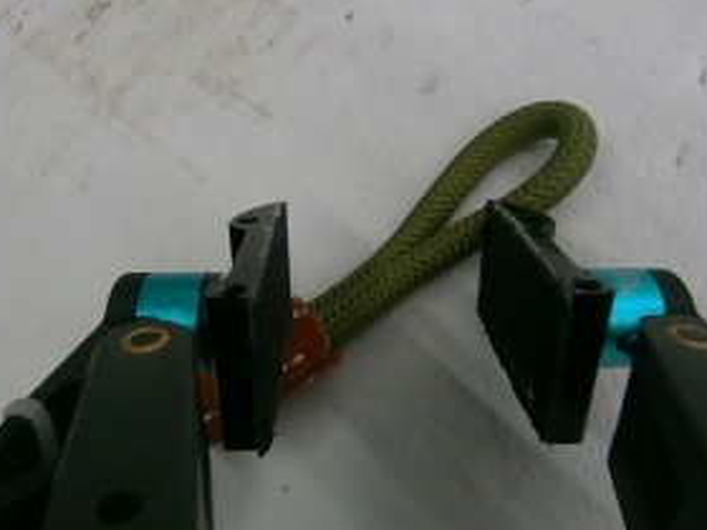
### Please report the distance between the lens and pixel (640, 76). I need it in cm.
Close to 11.5 cm.

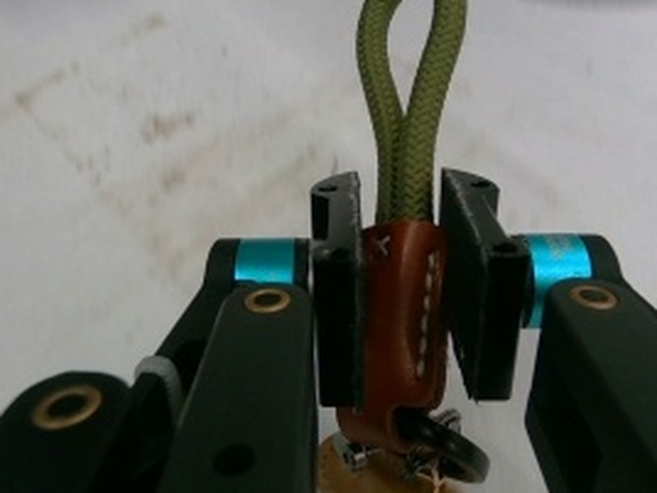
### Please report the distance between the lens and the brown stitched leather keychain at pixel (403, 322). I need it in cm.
Close to 9.8 cm.

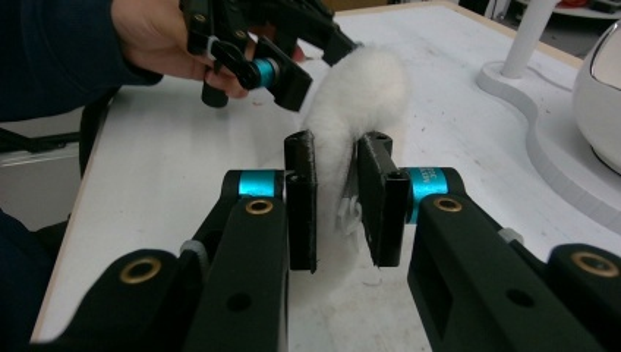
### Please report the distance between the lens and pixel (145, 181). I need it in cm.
Close to 23.9 cm.

